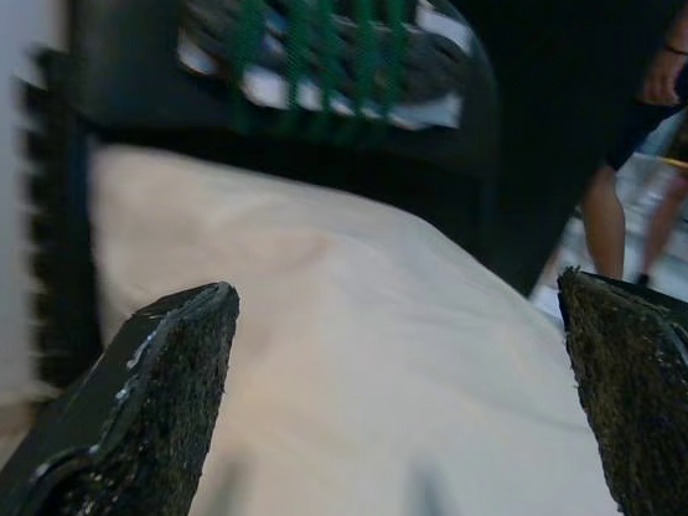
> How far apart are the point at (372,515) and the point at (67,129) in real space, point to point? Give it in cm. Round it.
approx. 36 cm
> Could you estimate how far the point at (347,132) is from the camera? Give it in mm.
approx. 470 mm
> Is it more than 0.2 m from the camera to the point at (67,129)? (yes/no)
yes
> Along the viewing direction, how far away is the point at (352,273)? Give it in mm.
approx. 295 mm
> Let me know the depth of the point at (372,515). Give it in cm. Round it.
approx. 19 cm
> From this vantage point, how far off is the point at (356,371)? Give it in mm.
approx. 237 mm
